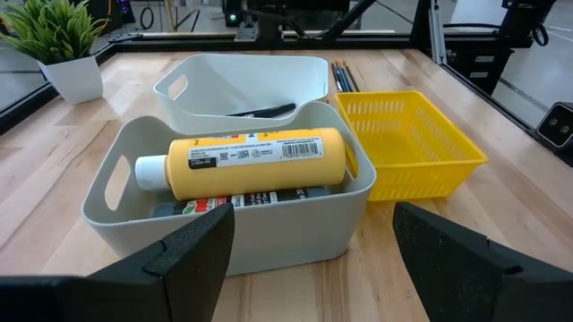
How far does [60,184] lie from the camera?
0.317 m

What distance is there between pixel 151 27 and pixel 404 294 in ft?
16.899

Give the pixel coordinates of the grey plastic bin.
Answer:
(117,193)

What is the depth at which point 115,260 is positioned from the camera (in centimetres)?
24.1

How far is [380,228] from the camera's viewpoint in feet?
0.882

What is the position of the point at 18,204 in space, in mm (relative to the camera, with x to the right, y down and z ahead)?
(-276, 41, 293)

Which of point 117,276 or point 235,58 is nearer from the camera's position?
point 117,276

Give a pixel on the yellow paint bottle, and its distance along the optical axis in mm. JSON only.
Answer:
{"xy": [260, 160], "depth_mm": 222}

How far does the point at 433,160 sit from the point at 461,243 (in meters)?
0.287

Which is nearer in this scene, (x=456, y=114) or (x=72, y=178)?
(x=72, y=178)

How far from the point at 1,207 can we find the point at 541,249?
510 mm

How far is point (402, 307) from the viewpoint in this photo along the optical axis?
0.690 ft

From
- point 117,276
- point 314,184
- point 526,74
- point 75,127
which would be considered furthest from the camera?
point 526,74

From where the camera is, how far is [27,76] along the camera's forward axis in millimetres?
2602

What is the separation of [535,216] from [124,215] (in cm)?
37.1

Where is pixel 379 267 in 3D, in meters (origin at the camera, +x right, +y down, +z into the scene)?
(0.074, 0.085, 0.236)

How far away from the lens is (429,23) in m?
0.646

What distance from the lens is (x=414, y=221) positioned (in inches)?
3.60

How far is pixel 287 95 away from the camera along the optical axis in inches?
17.10
